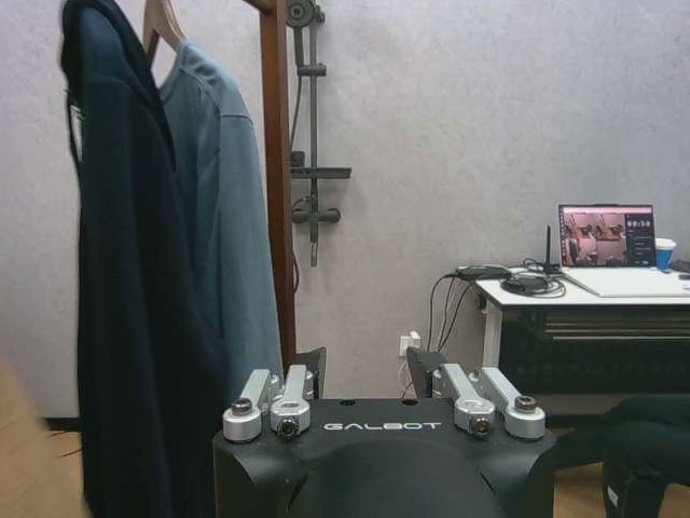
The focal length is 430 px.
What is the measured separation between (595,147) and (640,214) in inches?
12.35

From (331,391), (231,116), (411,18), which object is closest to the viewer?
(231,116)

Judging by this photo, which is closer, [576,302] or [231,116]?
[231,116]

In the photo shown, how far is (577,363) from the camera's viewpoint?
1.59 meters

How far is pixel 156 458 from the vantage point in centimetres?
30.7

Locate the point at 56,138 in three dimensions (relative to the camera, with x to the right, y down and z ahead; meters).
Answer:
(-1.124, -0.484, 1.626)

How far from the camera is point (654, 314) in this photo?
4.231 feet

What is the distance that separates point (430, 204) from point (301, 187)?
0.51 meters

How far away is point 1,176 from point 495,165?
6.346ft

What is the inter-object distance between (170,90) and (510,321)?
140.2 centimetres

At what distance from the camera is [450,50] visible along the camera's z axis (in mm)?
1559

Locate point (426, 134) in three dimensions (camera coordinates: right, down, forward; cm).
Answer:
(30.3, -49.5, 161.9)

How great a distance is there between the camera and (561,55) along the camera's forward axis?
1.56 metres

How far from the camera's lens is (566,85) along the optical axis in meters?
1.59

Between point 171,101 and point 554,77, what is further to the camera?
point 554,77

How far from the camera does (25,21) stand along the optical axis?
1.54 m

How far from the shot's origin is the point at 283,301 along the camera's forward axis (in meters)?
0.88

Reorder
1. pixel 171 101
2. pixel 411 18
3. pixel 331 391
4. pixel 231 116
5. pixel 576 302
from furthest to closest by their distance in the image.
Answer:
pixel 331 391
pixel 411 18
pixel 576 302
pixel 171 101
pixel 231 116

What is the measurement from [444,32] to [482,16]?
14.7 cm

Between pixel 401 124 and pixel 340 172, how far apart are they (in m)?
0.31

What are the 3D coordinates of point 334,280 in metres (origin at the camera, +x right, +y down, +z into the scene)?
(-0.050, 0.066, 1.729)

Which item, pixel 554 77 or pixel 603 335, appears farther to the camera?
pixel 554 77

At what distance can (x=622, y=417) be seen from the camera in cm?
120.3
